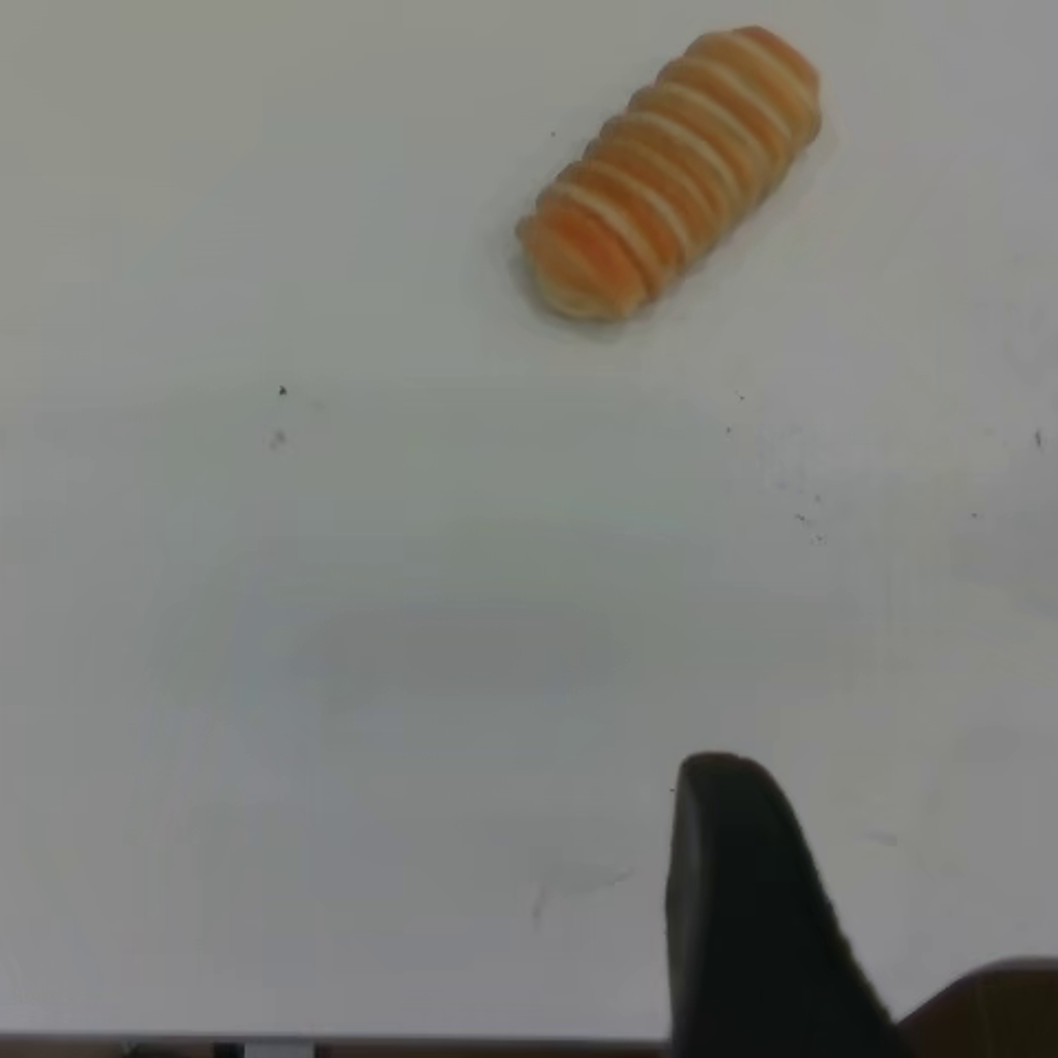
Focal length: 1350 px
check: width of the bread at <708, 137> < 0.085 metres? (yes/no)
Yes
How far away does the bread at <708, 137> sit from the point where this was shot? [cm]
Somewhere near 50.7 centimetres.
